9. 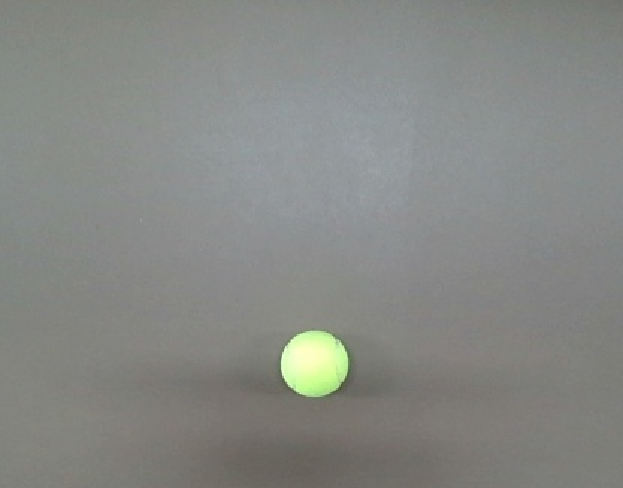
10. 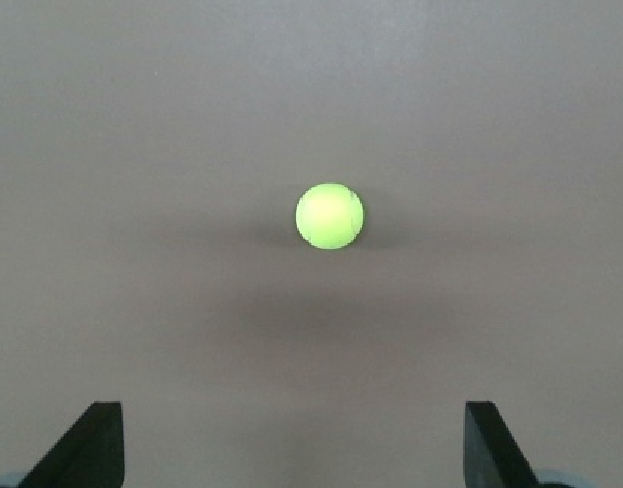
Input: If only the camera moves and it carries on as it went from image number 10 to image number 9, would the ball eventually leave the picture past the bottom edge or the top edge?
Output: the bottom edge
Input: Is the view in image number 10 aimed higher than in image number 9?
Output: no
